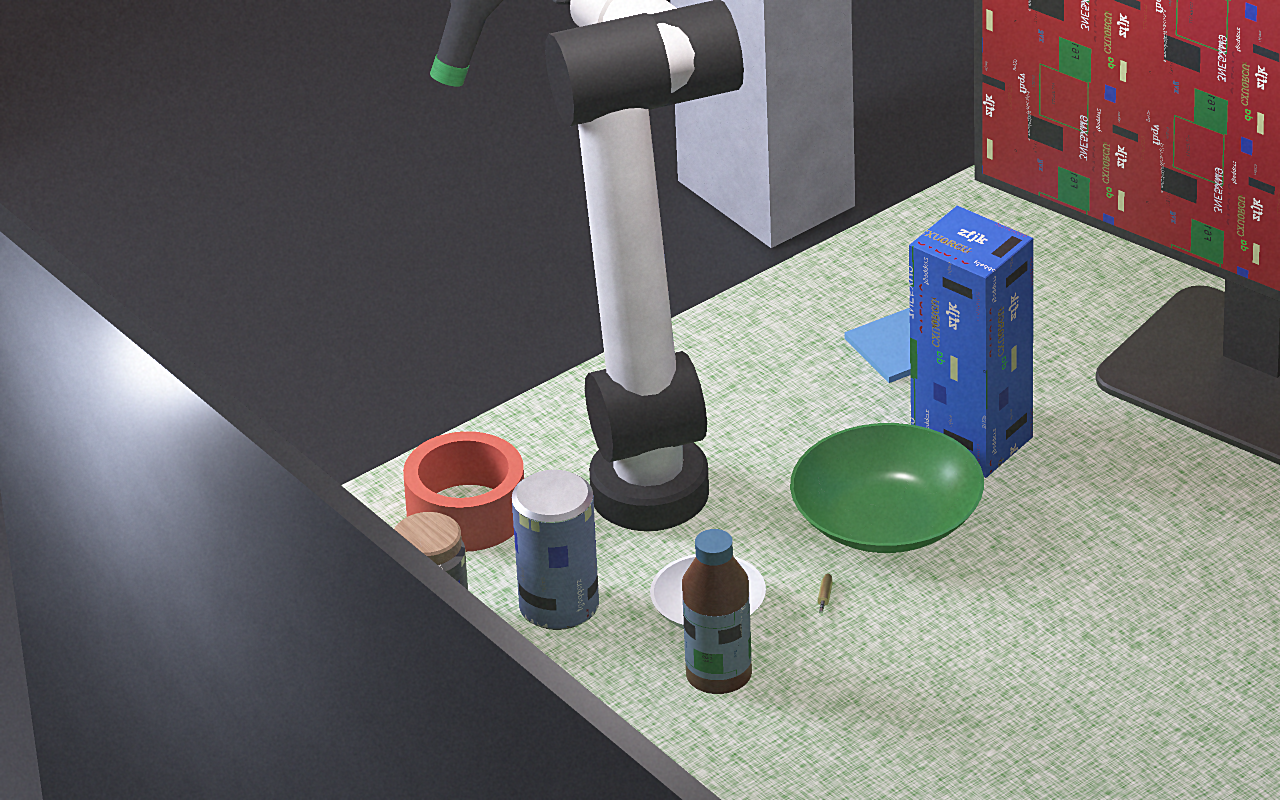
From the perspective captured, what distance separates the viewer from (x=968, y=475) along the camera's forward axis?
16.001ft

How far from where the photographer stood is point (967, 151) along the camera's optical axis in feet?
21.227

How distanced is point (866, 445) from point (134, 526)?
0.708 metres

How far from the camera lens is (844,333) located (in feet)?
16.636

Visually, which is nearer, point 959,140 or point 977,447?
point 977,447

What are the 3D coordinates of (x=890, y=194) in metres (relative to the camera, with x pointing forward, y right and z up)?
(6.413, 0.275, 0.225)

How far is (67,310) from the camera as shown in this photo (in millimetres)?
4449

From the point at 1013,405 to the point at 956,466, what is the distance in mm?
72

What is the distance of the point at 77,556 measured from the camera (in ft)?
15.207

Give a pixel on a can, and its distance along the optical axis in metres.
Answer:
[555,549], 4.726 metres

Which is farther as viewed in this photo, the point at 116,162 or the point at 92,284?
the point at 116,162

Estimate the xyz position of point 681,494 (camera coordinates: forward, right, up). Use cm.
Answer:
(486.3, 3.5, -7.9)

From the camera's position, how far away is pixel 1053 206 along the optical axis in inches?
198.27

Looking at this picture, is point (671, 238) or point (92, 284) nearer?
point (92, 284)

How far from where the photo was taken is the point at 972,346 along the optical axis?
4.839 m

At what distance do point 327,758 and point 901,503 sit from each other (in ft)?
2.262

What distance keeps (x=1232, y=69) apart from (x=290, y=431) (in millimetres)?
1592

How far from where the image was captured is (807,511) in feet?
15.923
